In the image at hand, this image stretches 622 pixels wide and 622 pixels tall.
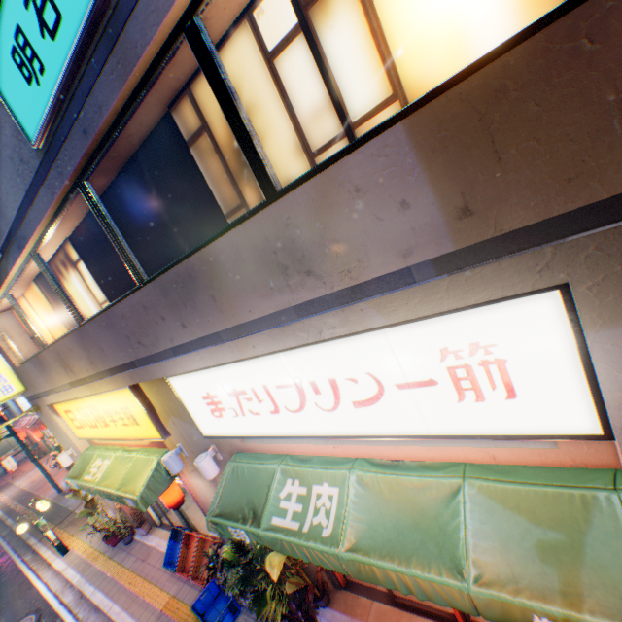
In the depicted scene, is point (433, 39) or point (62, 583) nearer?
point (433, 39)

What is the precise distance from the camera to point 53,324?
26.8 feet

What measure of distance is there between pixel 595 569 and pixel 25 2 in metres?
6.96

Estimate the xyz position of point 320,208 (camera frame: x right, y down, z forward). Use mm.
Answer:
(76, -844, 2559)

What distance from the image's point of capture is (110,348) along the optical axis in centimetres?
565

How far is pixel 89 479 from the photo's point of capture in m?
8.48

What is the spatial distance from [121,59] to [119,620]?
38.4 feet

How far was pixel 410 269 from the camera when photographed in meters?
2.42

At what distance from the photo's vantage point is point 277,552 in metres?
5.70

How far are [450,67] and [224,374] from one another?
4134 millimetres

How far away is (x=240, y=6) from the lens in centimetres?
272

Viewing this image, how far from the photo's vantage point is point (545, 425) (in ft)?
8.36

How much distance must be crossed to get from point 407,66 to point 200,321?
336 cm

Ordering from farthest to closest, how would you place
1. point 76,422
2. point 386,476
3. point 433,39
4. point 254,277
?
1. point 76,422
2. point 386,476
3. point 254,277
4. point 433,39

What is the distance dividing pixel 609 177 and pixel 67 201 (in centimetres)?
592

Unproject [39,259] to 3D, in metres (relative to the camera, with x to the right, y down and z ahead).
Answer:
(-5.07, -0.95, 5.80)

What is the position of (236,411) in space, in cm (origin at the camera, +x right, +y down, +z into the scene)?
(-113, 153, 473)

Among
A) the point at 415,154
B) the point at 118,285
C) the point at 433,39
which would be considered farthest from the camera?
the point at 118,285

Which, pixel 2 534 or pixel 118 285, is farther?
pixel 2 534

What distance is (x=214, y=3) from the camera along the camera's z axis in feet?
8.43

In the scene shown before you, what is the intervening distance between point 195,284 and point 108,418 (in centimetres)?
621

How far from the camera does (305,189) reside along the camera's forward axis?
255cm

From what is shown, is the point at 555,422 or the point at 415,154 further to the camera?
the point at 555,422
